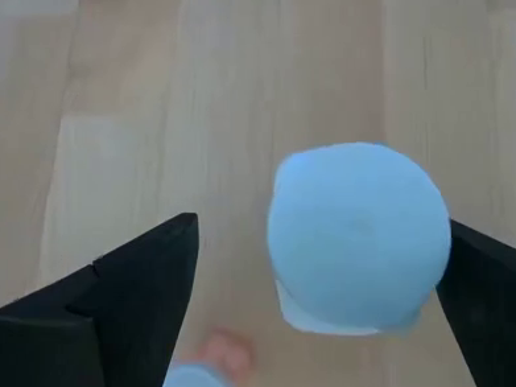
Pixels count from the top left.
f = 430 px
Give the depth of the white cap seen at (358,237) relative to the camera.
=> The white cap seen at (358,237) sits about 8.6 centimetres away.
Which way is the white cap seen at (358,237) from the fingertips, left or right, and how far?
=> For the white cap seen at (358,237): 0.7 centimetres right.
